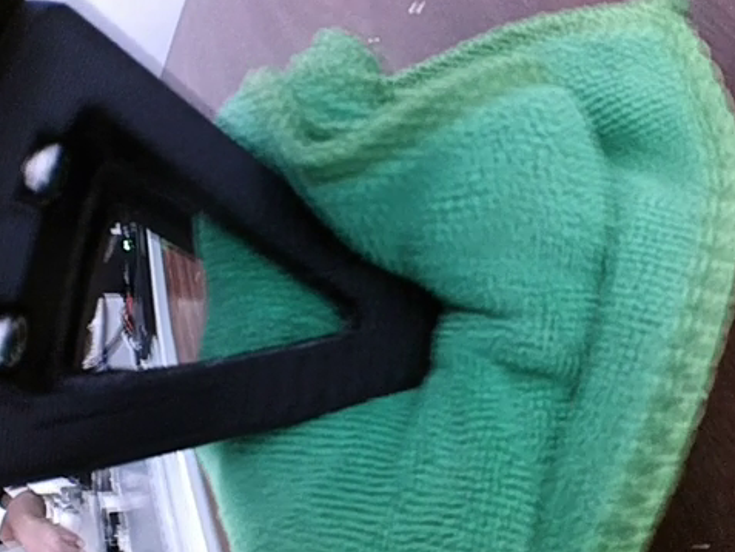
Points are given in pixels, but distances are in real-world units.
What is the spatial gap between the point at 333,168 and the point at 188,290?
29.7cm

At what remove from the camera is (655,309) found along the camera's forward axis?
0.208 ft

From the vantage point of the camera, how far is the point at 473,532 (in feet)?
0.209

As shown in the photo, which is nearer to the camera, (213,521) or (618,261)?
(618,261)

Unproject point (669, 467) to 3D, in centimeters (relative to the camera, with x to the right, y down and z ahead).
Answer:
(4.2, 2.7, 6.1)

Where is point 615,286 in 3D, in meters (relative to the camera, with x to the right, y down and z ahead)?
(0.034, 0.001, 0.067)

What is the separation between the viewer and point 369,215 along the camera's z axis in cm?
7.4

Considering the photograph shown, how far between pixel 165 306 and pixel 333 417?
35.4 centimetres

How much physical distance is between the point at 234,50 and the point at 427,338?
25.7 centimetres

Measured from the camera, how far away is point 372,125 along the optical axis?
0.073m

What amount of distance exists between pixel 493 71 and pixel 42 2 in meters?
0.066

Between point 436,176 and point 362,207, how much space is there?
11 millimetres

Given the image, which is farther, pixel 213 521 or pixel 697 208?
pixel 213 521

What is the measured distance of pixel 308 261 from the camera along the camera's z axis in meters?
0.077

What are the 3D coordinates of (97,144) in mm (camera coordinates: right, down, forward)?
(-38, -19, 66)

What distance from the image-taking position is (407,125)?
0.071m

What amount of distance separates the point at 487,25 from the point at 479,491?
104 millimetres

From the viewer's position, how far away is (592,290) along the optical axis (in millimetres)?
68

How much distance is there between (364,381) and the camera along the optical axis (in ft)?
0.258

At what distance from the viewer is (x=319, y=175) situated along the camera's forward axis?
7.3 cm
